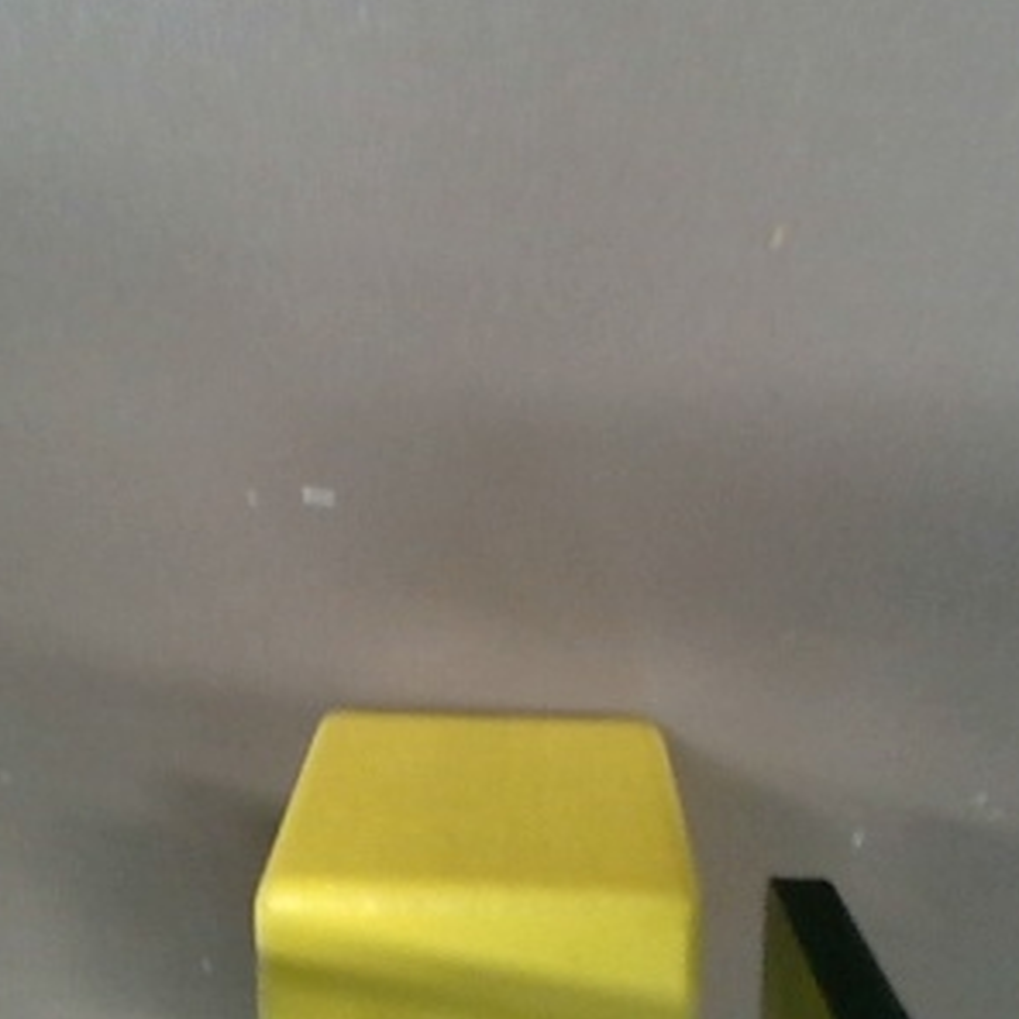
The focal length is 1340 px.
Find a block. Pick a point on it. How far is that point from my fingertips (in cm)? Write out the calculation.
Where the fingertips would meet: pixel (385, 910), depth ≈ 16.4 cm
Block: pixel (476, 893), depth ≈ 14.6 cm
Forward = object depth − fingertip depth = 14.6 − 16.4 = -1.8 cm
Right of the fingertips ≈ 1.1 cm
Down from the fingertips ≈ -0.8 cm
Distance = √(forward² + right² + down²) = √((-1.8)² + 1.1² + (-0.8)²) = 2.3 cm
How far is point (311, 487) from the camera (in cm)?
18.8
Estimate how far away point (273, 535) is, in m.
0.190
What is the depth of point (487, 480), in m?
0.187
